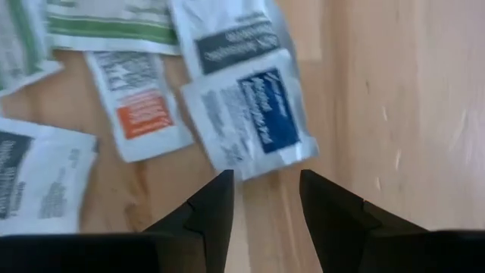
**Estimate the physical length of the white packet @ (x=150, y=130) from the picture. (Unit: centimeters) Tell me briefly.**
Judging from the image, the white packet @ (x=150, y=130) is about 4.8 cm long.

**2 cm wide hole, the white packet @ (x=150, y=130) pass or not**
no

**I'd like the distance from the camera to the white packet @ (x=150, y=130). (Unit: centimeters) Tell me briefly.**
The white packet @ (x=150, y=130) lies at roughly 11.3 cm from the camera.

